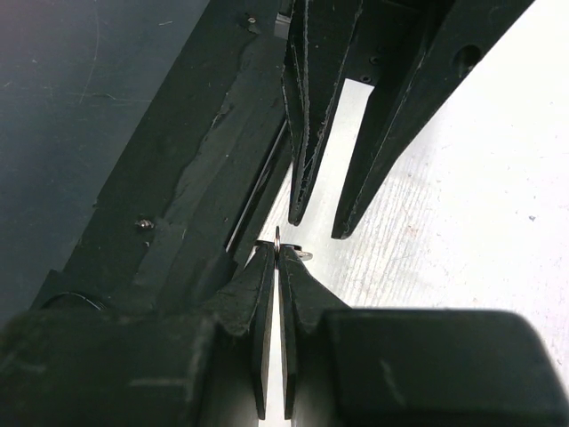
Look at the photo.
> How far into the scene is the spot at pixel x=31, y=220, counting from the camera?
roughly 33.0 cm
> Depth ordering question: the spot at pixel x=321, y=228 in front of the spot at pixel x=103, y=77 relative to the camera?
yes
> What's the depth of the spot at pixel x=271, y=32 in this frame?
roughly 37.7 cm
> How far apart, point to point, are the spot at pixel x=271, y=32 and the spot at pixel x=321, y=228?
roughly 22.2 cm
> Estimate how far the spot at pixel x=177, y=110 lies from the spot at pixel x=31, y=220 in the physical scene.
roughly 17.4 cm
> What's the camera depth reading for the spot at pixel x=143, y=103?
roughly 35.8 cm
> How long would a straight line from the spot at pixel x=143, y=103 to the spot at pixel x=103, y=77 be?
roughly 5.7 cm
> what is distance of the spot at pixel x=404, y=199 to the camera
roughly 32.2 cm
